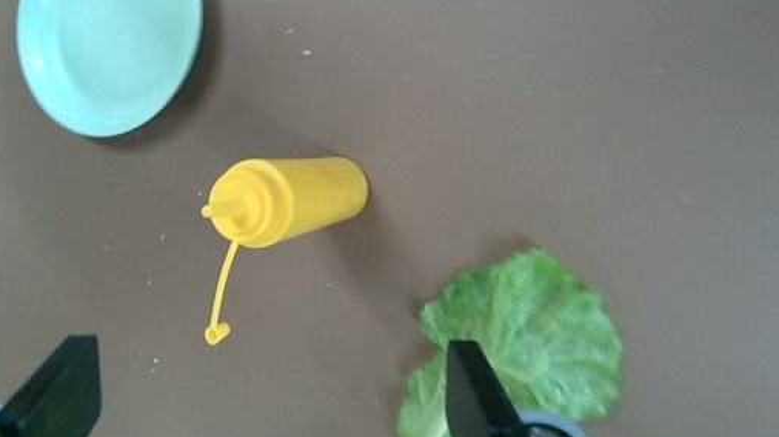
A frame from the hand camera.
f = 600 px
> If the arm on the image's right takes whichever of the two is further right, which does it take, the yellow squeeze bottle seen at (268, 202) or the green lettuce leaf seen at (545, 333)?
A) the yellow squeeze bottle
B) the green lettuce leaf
B)
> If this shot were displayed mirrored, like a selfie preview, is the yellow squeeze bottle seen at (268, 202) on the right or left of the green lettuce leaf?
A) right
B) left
A)
